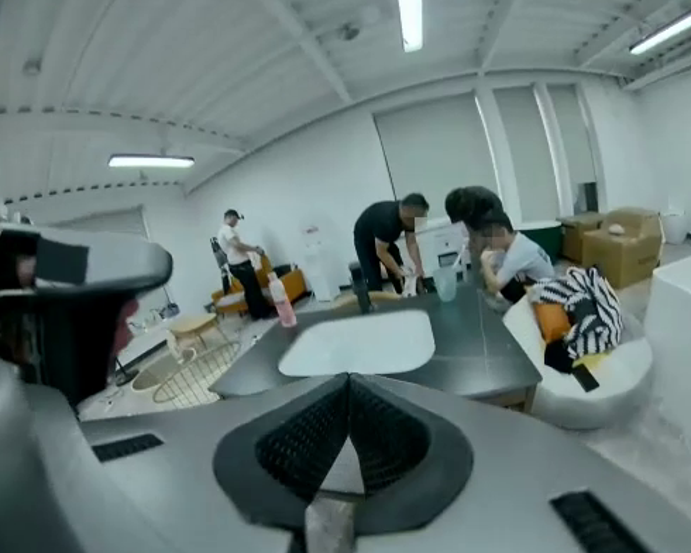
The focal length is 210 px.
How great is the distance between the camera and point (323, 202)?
3.31 metres

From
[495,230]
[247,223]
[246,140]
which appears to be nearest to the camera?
[495,230]

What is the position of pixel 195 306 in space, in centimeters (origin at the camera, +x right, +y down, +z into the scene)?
(-316.8, 64.6, 396.6)

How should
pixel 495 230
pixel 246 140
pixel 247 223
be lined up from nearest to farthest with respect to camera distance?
pixel 495 230 → pixel 246 140 → pixel 247 223

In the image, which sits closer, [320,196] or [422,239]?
[422,239]

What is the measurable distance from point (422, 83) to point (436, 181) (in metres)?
1.48

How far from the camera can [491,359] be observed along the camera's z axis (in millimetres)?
376

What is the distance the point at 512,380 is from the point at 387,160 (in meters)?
3.21

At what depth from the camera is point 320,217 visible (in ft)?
11.17

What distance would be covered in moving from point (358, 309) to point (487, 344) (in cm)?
48.9

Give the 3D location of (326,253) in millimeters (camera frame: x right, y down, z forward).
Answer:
(-301, -366, 3323)

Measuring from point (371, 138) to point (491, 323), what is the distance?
3161 mm

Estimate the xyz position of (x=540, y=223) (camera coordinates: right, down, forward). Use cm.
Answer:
(245.3, -66.1, 205.0)

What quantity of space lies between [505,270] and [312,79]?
2.89 m

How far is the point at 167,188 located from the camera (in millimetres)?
3478

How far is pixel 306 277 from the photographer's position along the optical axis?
3688 mm

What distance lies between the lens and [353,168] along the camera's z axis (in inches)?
118.85

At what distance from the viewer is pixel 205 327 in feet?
7.55

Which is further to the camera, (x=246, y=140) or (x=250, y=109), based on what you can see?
(x=246, y=140)

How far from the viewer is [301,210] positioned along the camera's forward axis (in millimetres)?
3449

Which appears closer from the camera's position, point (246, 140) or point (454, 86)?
point (454, 86)

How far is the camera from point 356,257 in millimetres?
3469

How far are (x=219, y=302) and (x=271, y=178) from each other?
239.9 cm
